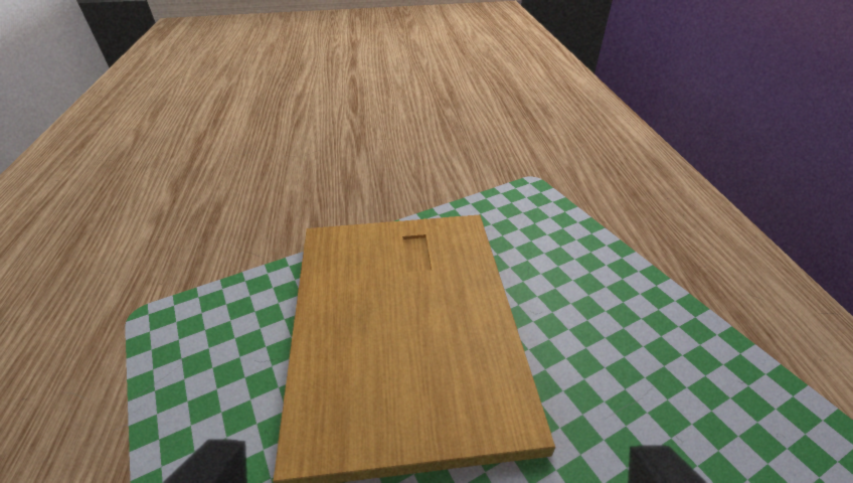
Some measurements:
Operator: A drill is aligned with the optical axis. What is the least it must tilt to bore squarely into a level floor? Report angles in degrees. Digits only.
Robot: 48
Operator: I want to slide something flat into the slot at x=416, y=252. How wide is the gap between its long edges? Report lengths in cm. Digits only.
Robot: 1.8
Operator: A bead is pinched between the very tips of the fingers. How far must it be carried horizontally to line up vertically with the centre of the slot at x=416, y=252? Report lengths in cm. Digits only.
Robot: 19.9
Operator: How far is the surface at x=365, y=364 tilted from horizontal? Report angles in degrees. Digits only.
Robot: 0
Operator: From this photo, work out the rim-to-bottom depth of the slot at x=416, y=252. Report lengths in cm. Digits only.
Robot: 0.3
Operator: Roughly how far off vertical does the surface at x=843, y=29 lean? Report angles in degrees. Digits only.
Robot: 0
